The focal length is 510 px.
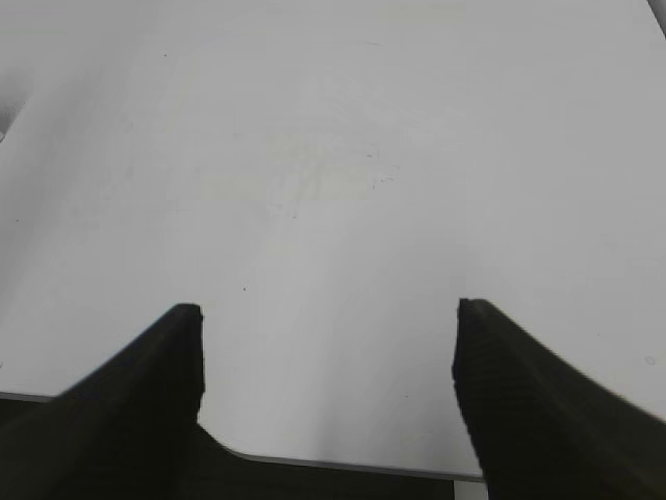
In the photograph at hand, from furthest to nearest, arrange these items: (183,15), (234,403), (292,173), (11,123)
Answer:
(183,15), (11,123), (292,173), (234,403)

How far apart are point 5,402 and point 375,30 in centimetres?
49.5

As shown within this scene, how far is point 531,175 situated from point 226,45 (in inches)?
14.01

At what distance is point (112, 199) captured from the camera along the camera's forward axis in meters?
0.446

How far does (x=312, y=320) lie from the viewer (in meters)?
0.373

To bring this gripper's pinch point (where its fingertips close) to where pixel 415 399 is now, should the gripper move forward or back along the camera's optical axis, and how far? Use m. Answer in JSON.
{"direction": "forward", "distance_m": 0.216}

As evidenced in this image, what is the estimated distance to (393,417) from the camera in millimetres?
331

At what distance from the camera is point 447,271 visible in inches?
15.54

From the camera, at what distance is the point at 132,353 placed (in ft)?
0.305

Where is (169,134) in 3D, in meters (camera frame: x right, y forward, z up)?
(-0.160, 0.492, 0.092)

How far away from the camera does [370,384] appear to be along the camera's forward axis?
344 millimetres

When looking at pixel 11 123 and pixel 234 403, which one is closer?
pixel 234 403

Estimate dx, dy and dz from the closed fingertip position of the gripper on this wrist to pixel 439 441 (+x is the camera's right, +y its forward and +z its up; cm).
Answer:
(6.7, 20.1, -10.6)

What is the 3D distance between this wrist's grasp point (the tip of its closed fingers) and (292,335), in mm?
251

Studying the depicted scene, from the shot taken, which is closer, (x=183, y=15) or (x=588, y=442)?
(x=588, y=442)

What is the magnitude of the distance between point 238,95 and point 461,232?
0.881ft

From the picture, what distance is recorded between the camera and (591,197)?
433mm

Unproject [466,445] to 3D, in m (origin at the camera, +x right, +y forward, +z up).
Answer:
(0.082, 0.321, -0.133)

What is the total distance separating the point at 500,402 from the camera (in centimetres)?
9.5

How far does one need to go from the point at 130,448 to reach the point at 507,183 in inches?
16.26

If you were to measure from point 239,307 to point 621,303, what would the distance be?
28.0cm

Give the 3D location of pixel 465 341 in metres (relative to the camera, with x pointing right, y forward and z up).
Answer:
(0.029, 0.113, -0.024)

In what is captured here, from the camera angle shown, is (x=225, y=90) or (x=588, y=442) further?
(x=225, y=90)

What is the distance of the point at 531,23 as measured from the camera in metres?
0.581

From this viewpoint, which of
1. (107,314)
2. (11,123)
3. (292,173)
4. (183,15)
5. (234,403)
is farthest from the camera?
(183,15)

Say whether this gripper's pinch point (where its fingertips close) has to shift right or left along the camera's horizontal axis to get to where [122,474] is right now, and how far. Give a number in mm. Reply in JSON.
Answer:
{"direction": "left", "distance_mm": 31}

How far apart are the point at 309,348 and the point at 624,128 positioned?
1.177 feet
